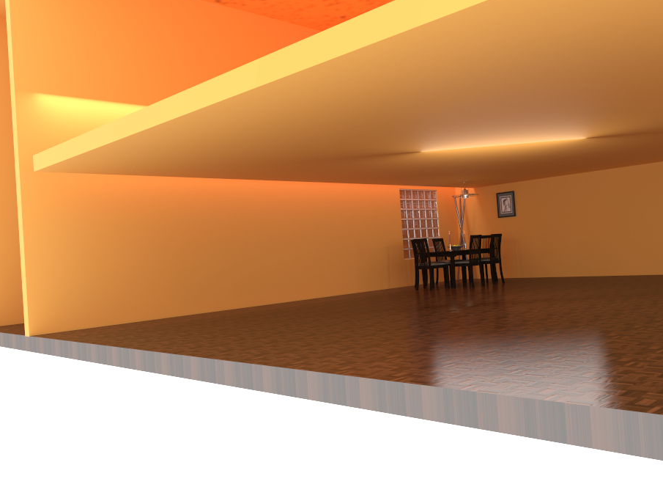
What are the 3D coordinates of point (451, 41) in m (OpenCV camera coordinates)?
(0.62, -1.07, 3.34)

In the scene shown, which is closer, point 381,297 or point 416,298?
point 416,298

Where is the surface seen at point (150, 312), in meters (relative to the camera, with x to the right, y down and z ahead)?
(-2.22, 0.77, 8.01)

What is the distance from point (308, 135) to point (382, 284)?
221 inches

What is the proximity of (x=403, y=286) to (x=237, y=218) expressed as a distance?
3632mm

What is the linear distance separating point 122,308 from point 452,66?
212 inches

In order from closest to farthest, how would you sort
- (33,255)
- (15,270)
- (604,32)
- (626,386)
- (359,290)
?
(626,386), (604,32), (33,255), (15,270), (359,290)

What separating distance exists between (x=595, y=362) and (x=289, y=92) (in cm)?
242

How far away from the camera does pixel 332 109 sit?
15.6 feet

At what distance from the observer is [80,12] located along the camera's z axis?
7.58m

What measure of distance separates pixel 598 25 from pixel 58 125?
6.04 m

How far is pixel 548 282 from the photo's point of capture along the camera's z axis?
387 inches

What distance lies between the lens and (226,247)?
29.0 feet

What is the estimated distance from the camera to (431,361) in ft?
12.4

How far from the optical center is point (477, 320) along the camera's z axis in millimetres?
5608

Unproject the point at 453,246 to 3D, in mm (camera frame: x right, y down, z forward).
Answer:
(1971, -36, 10512)

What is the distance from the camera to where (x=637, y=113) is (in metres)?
5.69

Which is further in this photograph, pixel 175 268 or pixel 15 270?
pixel 15 270

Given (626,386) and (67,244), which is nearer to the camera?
(626,386)

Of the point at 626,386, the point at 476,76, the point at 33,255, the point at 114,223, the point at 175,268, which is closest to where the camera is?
the point at 626,386

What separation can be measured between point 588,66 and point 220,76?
2333 mm

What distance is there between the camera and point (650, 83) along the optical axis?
15.0 ft

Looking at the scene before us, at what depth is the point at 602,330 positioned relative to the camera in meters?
4.54
